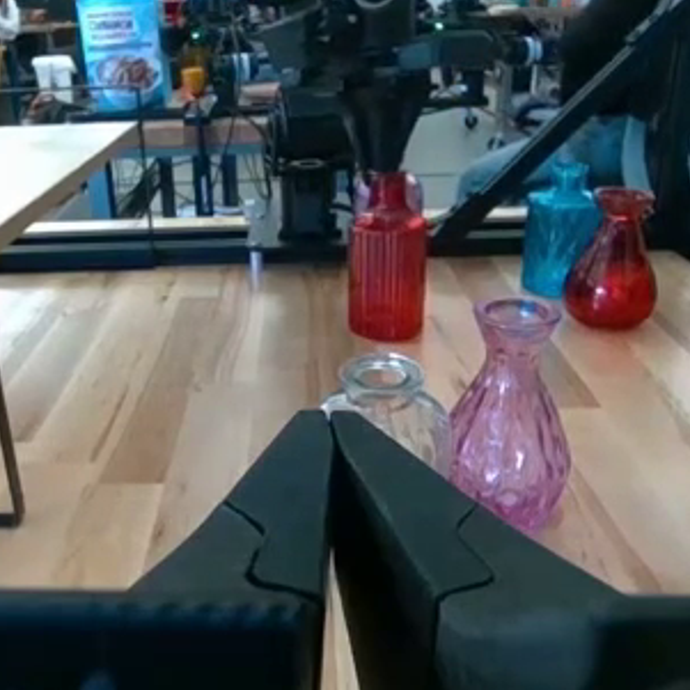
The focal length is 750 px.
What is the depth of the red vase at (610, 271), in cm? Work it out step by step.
Real size ≈ 10.8 cm
Opposite edges: (610, 189), (610, 328)
Size in the image = 328 − 189 = 139 px
Depth = focal length × real size / size in the image = 750 × 10.8 / 139 = 58.3 cm
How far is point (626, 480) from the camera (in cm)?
39.6
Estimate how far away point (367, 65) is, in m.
0.516
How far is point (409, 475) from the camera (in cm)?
8.1
